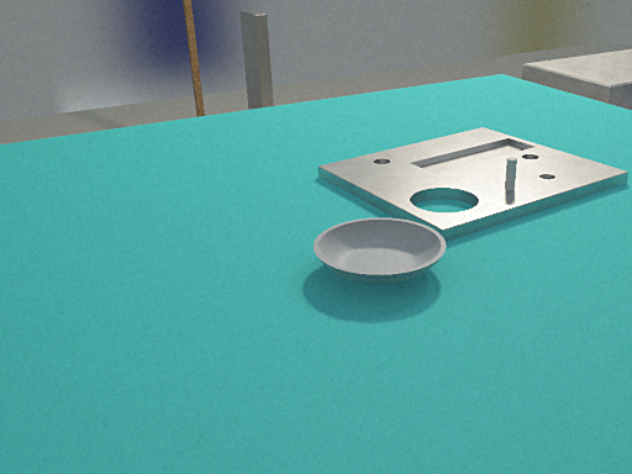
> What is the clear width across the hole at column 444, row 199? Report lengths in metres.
0.049
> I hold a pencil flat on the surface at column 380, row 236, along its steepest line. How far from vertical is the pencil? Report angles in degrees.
50
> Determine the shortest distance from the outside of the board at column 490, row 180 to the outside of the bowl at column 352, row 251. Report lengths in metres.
0.017
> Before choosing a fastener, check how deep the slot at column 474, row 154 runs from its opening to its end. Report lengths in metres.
0.006
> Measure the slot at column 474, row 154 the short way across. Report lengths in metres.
0.033
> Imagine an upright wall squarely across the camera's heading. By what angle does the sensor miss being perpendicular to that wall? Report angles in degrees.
65
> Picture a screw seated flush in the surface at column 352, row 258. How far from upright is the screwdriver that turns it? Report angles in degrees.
1
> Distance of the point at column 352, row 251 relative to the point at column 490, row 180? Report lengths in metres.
0.151
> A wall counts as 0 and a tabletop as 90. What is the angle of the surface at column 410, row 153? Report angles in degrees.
90
